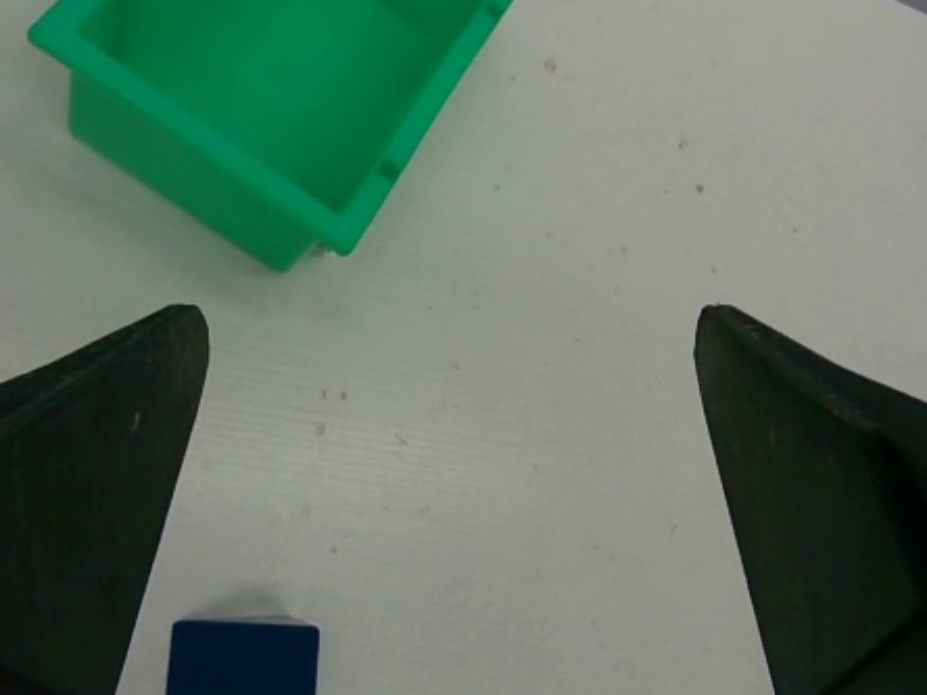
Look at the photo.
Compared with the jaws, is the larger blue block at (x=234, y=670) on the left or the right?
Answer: Left.
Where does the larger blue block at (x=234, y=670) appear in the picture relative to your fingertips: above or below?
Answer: Below.
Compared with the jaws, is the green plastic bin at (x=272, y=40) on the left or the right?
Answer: Left.
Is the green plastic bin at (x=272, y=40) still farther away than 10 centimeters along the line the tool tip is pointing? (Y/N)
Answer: Y.
